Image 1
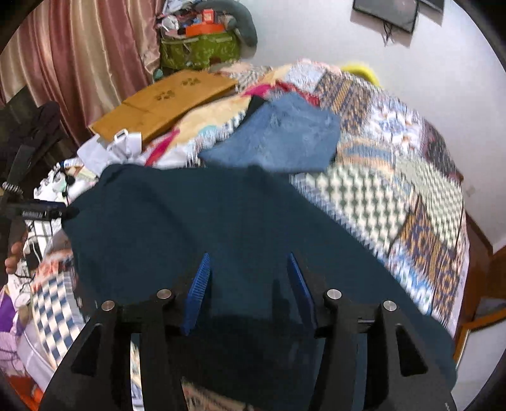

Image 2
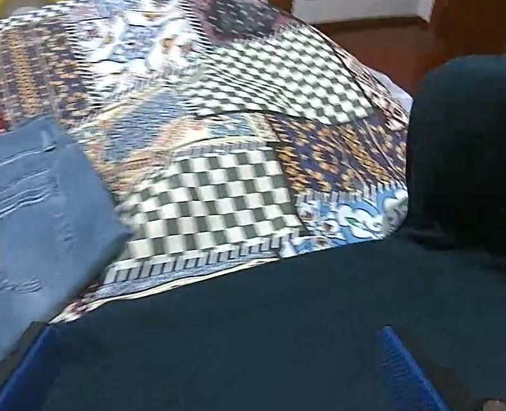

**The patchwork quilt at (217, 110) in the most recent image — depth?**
Around 17.1 in.

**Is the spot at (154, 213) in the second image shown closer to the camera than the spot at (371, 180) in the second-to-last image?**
No.

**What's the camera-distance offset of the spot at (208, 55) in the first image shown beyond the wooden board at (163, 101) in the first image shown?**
Around 19.9 in.

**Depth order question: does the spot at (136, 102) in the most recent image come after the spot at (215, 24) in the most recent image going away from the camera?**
No.

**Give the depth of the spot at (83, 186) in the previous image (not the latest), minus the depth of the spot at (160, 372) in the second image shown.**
5.2 in.

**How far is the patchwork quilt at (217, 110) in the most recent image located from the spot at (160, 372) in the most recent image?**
Around 11.6 in.

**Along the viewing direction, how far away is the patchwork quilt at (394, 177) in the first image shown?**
Around 10.9 in.

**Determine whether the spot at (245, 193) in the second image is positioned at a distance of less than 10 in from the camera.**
No.

